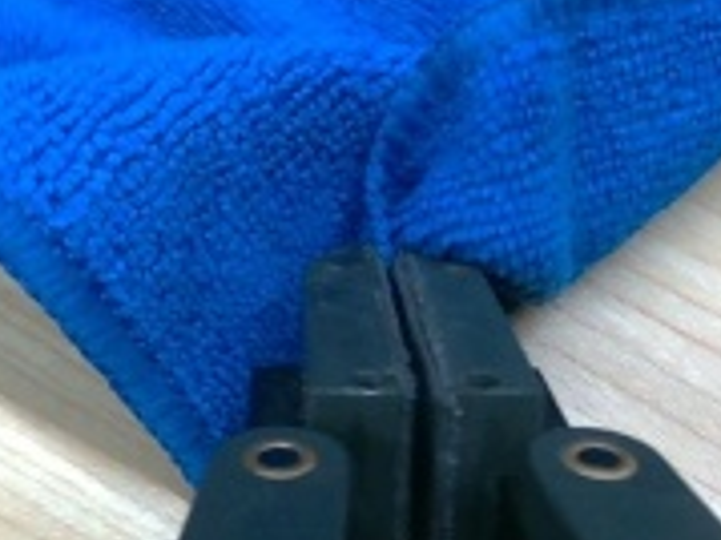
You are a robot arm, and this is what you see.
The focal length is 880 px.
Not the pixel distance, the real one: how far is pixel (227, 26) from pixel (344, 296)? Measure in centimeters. The 3D distance between pixel (227, 26) and pixel (344, 296) comes to 4.9 cm.
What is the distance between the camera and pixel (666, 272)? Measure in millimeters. In camera coordinates, pixel (666, 272) has a depth of 124 mm.
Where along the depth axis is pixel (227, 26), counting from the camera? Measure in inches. The distance from the camera to pixel (227, 26) is 4.7 in.
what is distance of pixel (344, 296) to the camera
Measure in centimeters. From the viewpoint of this photo, pixel (344, 296) is 9.1 cm away.
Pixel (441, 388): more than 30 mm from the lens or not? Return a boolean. True
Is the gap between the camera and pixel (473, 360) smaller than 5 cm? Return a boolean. False
